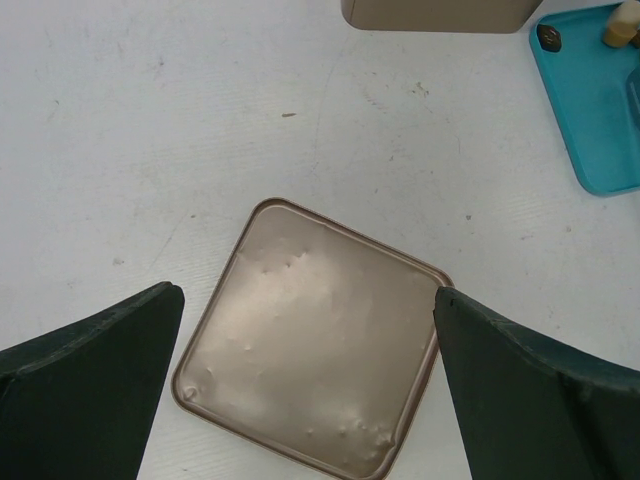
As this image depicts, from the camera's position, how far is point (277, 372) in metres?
0.347

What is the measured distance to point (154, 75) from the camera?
38.9cm

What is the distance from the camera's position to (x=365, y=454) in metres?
0.339

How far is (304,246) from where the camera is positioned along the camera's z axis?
0.369 m

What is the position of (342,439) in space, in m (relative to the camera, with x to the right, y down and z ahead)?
(0.018, 0.158, 0.340)

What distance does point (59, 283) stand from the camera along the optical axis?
0.350 meters

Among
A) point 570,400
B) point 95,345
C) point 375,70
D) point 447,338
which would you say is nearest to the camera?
point 570,400

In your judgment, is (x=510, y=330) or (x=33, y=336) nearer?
(x=510, y=330)

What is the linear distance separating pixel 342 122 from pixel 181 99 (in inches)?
5.73

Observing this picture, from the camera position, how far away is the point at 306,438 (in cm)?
33.9

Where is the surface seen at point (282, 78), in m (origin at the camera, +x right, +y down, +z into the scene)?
(-0.034, -0.148, 0.397)

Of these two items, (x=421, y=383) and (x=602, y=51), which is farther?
(x=602, y=51)

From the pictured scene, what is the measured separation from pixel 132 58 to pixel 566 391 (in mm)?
427

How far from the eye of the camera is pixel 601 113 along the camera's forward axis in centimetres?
41.2

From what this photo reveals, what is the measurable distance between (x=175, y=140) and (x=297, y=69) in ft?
0.422

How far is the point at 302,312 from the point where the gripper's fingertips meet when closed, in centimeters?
21.2

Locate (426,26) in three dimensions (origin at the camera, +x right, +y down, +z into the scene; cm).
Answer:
(10.1, -20.2, 40.9)

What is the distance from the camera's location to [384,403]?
0.348 metres

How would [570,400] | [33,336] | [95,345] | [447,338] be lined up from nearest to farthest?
[570,400]
[95,345]
[447,338]
[33,336]

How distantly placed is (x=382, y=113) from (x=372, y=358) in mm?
218

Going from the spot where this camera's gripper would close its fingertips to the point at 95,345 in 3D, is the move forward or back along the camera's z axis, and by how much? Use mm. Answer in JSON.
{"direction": "back", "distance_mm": 56}

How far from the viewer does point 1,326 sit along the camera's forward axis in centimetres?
34.1

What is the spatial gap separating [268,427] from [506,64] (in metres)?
0.394

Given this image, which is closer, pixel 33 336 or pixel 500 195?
pixel 33 336

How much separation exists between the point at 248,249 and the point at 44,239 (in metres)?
0.168

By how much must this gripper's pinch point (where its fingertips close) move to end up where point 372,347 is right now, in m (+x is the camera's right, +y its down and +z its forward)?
(0.048, 0.070, 0.206)

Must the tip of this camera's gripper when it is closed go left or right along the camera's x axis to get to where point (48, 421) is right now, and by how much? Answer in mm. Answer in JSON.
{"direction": "left", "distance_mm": 45}
